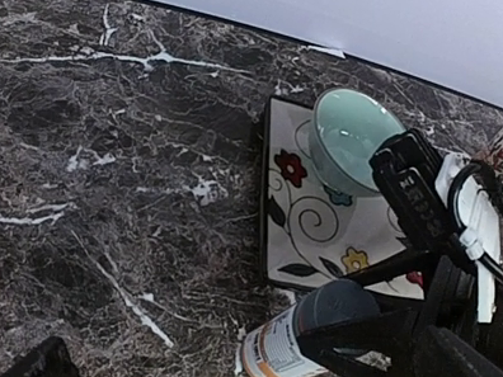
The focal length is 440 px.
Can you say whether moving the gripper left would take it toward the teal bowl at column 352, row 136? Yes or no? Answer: No
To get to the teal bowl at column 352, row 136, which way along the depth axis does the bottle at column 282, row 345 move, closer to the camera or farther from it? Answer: farther
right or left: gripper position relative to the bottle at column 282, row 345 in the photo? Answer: left
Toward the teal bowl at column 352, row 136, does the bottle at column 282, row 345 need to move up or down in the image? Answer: up
